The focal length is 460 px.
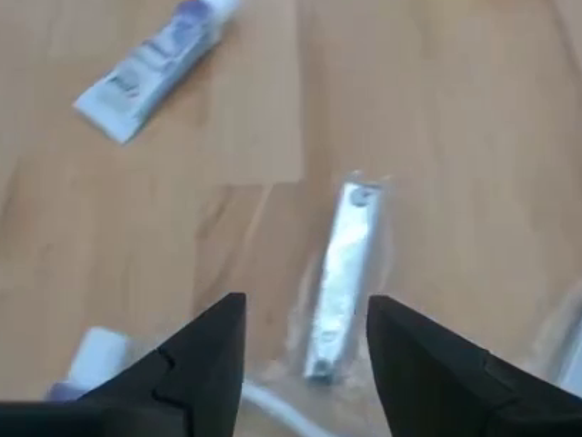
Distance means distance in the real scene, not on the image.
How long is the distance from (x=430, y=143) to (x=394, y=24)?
0.077m

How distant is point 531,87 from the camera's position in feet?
0.747

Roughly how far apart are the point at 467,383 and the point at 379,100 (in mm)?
182

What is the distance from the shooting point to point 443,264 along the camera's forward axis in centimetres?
18.7

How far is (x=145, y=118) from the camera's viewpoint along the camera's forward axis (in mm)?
225

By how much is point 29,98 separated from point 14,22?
6.4 centimetres

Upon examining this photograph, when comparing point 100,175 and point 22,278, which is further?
point 100,175

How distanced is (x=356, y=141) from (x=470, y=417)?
0.166 meters

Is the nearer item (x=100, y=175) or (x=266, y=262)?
(x=266, y=262)

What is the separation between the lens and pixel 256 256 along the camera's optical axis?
19.1cm

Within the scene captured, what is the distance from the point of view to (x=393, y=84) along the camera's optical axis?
23.1cm

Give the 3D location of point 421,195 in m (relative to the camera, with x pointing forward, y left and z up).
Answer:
(0.202, -0.056, 0.010)

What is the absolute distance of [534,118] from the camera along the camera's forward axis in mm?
219

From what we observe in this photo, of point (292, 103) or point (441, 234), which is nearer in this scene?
point (441, 234)

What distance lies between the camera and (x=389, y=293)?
182 mm

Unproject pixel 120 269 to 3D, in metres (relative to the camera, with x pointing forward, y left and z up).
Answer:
(0.190, 0.072, -0.021)

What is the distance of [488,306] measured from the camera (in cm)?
17.9
